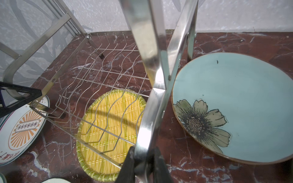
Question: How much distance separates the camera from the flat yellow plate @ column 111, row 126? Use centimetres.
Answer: 24.2 centimetres

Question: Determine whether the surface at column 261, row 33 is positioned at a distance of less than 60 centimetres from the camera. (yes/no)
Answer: yes

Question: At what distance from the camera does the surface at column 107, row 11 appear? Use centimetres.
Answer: 42.7 centimetres

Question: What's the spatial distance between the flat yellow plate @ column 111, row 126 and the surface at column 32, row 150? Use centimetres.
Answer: 24.9 centimetres

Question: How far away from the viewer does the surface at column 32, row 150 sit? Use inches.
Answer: 11.2 inches

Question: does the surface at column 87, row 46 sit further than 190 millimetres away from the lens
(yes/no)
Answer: yes

